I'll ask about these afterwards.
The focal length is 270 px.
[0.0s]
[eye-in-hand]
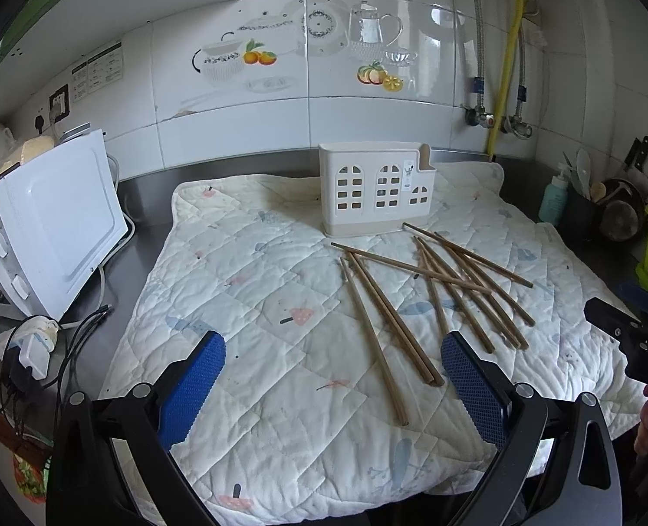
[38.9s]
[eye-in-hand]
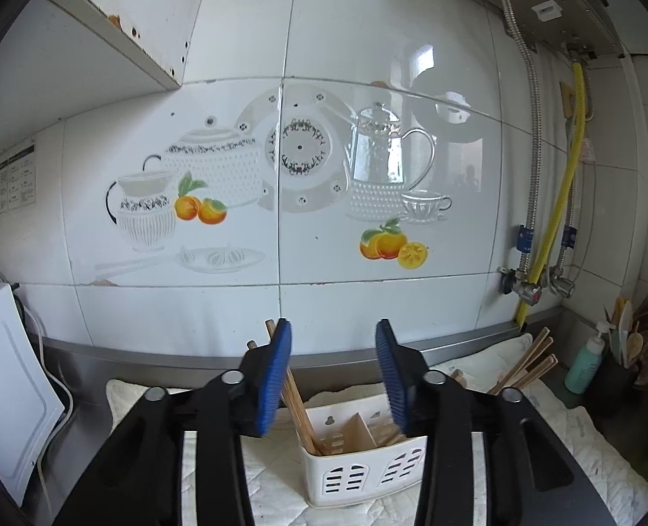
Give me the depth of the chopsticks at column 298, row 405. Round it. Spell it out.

Twenty-one centimetres.

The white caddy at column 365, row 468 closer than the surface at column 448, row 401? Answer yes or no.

No.

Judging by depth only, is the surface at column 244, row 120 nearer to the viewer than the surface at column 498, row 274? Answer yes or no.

Yes.

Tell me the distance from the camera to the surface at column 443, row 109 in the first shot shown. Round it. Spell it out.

Forty-nine centimetres.

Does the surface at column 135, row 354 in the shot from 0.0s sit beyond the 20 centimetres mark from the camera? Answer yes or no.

Yes.

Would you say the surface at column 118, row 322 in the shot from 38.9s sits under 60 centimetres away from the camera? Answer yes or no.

Yes.

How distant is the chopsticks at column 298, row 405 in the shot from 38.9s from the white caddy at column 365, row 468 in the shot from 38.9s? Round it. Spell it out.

Nine centimetres.

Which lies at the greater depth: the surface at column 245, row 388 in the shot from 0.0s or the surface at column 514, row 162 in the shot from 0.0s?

The surface at column 514, row 162 in the shot from 0.0s.

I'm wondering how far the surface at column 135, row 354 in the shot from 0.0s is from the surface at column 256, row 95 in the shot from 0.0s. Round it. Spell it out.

Forty-nine centimetres.

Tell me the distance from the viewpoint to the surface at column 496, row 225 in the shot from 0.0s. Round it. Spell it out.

Forty-six centimetres.

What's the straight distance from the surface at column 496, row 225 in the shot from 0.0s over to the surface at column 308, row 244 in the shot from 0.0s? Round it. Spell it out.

Thirty-eight centimetres.

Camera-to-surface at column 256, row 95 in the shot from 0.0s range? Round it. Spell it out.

Forty-four centimetres.

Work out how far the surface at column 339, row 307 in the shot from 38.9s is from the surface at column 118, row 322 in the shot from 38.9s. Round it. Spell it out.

Thirty-three centimetres.

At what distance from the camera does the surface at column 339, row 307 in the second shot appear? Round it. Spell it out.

Thirty-five centimetres.

